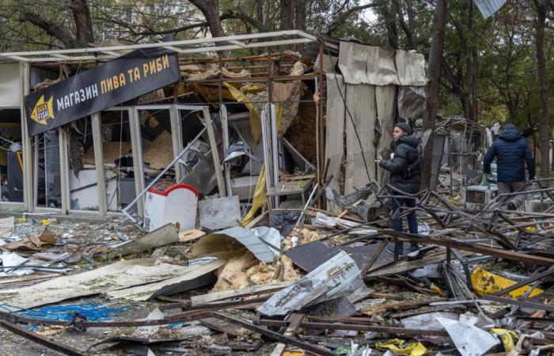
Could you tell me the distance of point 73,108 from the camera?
12289 mm

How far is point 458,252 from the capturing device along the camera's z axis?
703 centimetres

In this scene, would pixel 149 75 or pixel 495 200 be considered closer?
pixel 495 200

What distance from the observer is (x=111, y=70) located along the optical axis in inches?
468

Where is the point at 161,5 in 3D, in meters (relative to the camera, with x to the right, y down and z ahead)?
(-4.09, -6.14, 22.28)

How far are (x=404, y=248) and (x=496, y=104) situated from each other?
28.5m

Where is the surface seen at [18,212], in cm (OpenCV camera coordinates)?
(-538, 72, 1305)

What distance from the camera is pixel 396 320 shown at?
5.50m

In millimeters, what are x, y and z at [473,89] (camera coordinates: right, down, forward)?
(7266, -3260, 23172)

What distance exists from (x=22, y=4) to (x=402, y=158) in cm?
1351

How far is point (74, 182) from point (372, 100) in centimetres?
617

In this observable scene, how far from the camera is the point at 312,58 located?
36.9ft

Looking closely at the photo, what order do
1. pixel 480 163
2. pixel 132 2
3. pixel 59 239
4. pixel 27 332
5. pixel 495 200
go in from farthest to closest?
pixel 132 2
pixel 480 163
pixel 59 239
pixel 495 200
pixel 27 332

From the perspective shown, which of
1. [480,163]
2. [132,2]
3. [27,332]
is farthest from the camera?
[132,2]

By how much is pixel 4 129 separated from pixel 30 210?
7.03 ft

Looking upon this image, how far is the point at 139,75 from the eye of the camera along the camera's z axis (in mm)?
11555

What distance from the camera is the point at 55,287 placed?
7375mm

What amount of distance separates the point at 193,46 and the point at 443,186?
381 inches

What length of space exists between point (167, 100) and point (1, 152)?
14.7 ft

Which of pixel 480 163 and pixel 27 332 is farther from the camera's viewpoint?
pixel 480 163

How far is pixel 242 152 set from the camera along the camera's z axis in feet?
37.1

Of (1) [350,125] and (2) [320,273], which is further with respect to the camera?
(1) [350,125]

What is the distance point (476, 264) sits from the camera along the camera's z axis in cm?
683
